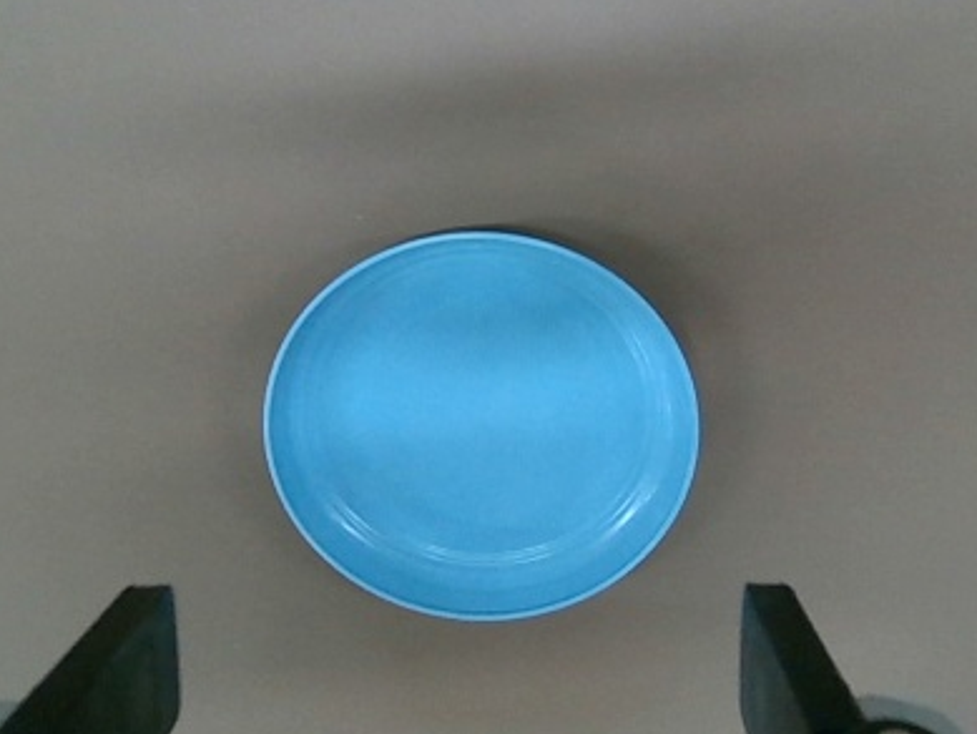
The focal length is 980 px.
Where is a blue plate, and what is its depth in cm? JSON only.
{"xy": [483, 410], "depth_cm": 46.0}
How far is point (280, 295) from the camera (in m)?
0.45
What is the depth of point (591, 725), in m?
0.52
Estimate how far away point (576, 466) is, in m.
0.47
